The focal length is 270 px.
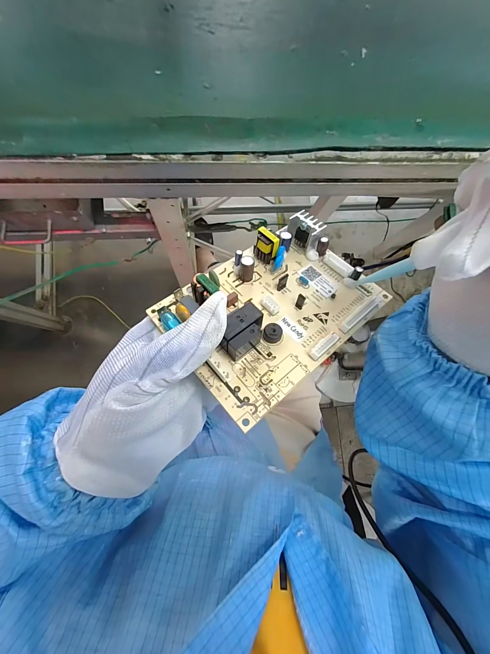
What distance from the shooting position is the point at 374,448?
19.1 cm

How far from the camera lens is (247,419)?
0.147 meters

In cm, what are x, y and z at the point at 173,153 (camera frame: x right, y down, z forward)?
(-7.3, -17.8, 27.7)

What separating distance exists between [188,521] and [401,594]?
15.3 centimetres

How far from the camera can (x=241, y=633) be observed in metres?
0.143

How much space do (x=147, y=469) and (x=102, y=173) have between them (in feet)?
0.949

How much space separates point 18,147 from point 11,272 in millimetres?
1095

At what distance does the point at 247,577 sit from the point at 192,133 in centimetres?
37.3

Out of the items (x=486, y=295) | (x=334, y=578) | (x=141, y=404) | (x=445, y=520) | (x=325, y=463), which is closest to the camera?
(x=486, y=295)

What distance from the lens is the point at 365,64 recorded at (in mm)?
327

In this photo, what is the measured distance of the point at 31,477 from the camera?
151mm

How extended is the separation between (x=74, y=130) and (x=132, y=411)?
0.289m

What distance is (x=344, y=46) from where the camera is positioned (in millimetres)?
328

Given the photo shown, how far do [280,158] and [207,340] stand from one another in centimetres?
24.9

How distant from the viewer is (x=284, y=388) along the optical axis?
15.6 centimetres

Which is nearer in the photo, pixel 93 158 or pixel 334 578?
pixel 334 578

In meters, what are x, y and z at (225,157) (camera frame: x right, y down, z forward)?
(-0.021, -0.178, 0.283)

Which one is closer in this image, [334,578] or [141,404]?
[141,404]

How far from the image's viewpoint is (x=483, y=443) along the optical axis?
0.411 feet

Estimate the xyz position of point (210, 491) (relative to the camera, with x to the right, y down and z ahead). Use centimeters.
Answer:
(-2.9, 13.8, 22.6)

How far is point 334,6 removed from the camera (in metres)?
0.336

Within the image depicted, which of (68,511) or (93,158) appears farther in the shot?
(93,158)

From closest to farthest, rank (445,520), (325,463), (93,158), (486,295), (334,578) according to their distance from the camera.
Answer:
(486,295)
(334,578)
(445,520)
(93,158)
(325,463)
